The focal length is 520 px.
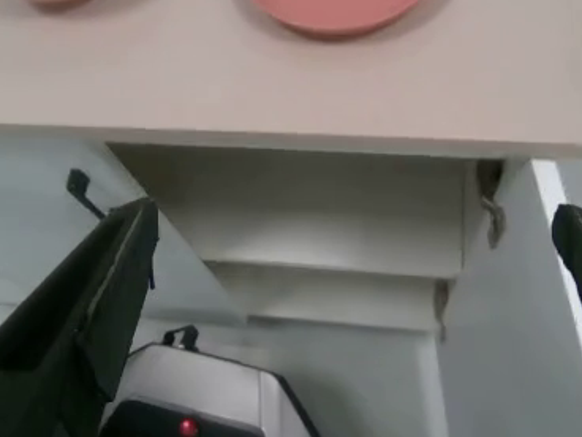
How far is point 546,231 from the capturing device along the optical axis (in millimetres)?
342

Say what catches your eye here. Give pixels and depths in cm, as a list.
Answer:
- open cabinet (323, 239): 73.6 cm

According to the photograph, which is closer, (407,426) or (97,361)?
(97,361)

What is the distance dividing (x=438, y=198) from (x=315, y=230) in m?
0.18

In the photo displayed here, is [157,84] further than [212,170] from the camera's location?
No

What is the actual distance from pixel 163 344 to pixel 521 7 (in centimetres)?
96.6

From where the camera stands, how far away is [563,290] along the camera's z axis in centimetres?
32.2

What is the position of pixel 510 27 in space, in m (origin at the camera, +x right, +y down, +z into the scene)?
(0.165, -0.144, 0.382)

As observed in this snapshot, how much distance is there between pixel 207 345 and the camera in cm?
109.0

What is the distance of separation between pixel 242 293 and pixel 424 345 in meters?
0.38

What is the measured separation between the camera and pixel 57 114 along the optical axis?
1.334 feet

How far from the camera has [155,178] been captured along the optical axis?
81.7 centimetres

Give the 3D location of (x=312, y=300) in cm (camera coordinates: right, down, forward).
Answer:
(4.3, 16.1, 102.7)

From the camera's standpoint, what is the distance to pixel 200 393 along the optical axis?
1059 millimetres

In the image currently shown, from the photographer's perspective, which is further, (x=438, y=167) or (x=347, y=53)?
(x=438, y=167)

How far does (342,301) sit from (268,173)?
0.35 m

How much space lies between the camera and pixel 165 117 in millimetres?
391

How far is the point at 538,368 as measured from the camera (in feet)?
1.28
